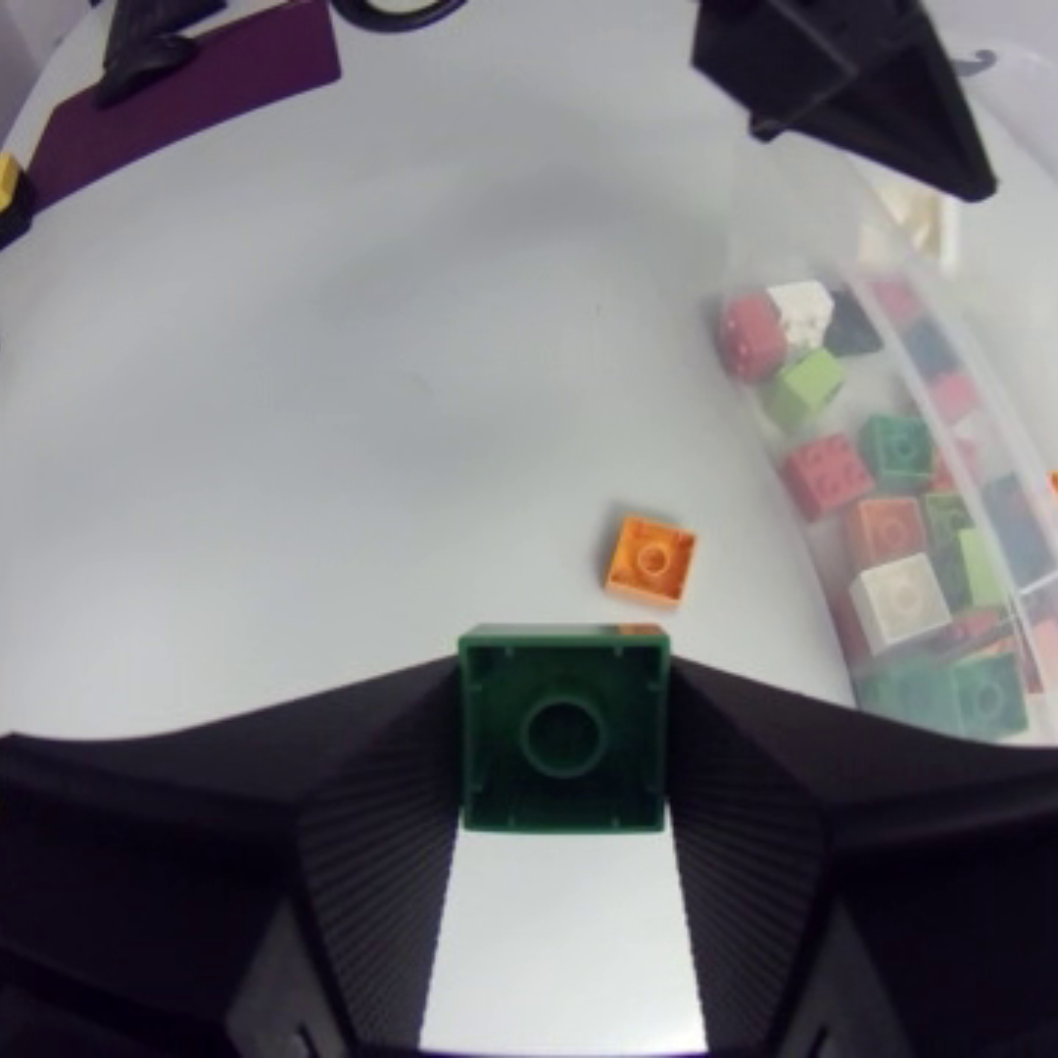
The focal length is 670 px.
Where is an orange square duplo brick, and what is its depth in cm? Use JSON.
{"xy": [648, 571], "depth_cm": 27.1}
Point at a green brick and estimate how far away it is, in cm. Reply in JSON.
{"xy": [562, 680], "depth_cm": 9.5}
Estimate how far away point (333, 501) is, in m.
0.306
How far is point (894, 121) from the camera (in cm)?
13.0
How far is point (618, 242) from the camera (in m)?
0.374
